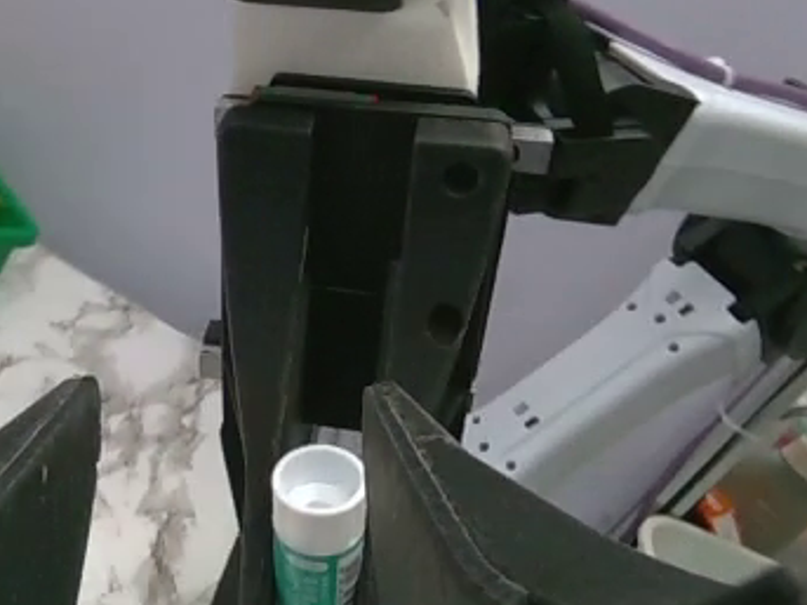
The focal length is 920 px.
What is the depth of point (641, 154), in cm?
31.7
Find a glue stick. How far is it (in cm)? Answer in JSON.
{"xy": [321, 479], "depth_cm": 18.9}
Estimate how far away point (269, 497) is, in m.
0.21
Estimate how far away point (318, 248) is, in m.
0.23
